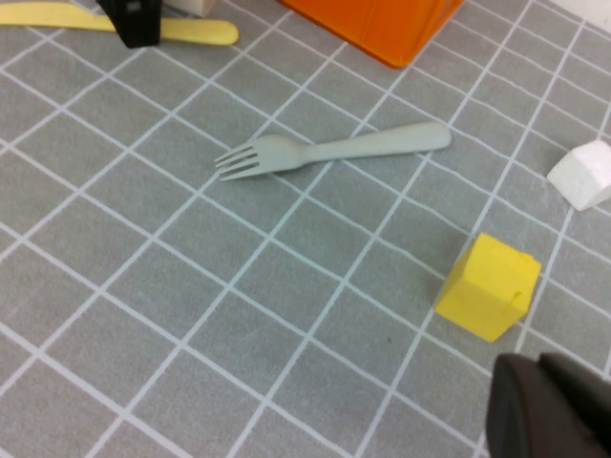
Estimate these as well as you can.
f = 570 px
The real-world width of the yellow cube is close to 4.2 centimeters.
